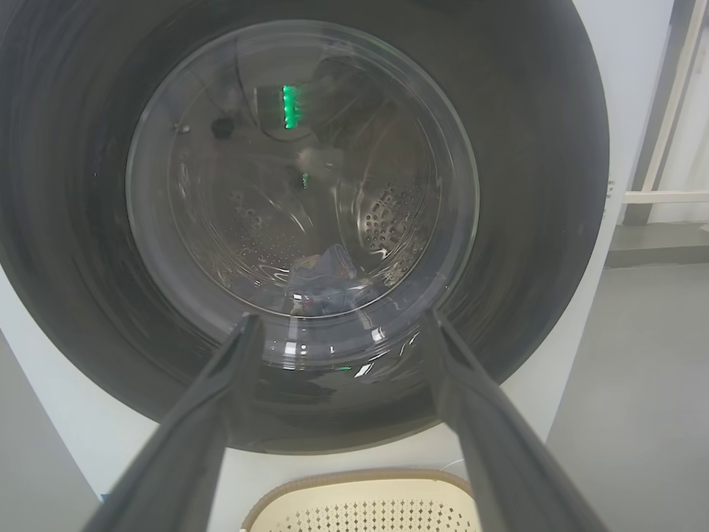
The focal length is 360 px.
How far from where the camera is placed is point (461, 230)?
13.85 inches

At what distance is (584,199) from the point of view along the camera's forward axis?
29.4 cm

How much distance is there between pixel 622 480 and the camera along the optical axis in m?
0.598

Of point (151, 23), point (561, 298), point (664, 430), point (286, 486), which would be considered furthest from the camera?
point (664, 430)

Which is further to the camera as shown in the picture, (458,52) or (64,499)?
(64,499)

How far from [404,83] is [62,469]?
2.621 feet

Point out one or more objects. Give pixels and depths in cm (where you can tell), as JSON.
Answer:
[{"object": "clothes", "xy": [327, 285]}, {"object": "door", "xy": [529, 222], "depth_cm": 31.7}]

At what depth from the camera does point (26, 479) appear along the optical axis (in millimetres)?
561

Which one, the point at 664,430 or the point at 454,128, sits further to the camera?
the point at 664,430

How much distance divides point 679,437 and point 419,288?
2.400 ft

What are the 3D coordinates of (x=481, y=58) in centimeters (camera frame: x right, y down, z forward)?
(9.2, -15.1, 26.6)

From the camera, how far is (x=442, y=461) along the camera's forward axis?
1.543 ft

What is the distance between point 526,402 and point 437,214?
25.6 cm

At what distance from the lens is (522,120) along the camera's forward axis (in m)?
0.281

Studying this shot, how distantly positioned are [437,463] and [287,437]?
214 millimetres

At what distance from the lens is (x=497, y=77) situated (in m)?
0.270

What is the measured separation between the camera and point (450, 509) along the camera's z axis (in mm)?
441

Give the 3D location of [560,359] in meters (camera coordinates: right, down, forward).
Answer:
(0.232, 0.105, 0.399)
